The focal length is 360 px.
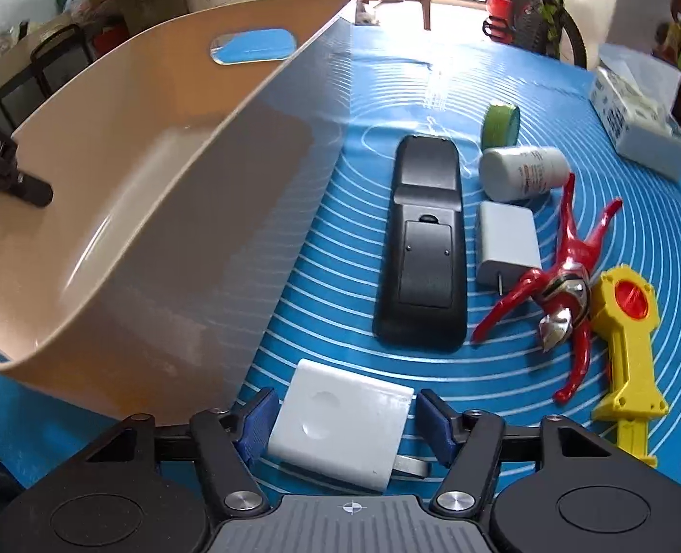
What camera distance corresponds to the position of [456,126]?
0.292 meters

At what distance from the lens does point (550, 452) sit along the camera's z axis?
64 mm

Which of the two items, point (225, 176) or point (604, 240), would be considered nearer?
point (225, 176)

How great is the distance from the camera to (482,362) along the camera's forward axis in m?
0.170

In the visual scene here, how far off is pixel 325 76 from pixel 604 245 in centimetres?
21.5

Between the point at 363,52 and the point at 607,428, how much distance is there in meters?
0.471

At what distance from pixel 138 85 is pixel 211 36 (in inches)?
3.03

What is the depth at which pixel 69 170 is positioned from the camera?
212mm

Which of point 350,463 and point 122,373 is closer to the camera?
point 122,373

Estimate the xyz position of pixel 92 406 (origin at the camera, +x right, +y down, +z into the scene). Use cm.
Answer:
(-7.2, 3.5, 8.0)

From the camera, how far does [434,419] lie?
0.336 feet

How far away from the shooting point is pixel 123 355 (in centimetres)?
8.0

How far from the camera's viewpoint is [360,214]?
23.5 cm

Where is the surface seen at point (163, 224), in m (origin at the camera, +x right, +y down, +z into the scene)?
(-0.043, -0.014, 0.081)

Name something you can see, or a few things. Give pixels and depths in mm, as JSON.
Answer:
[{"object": "blue mat", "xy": [450, 96], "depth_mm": 325}, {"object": "beige basket", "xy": [200, 245], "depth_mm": 102}, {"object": "yellow toy", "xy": [629, 342], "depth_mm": 141}, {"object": "black remote", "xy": [424, 245], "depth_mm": 192}]

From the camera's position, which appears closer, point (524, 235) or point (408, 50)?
point (524, 235)

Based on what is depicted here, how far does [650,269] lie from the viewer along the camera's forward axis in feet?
0.631

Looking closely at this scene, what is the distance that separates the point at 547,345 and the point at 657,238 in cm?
18.2
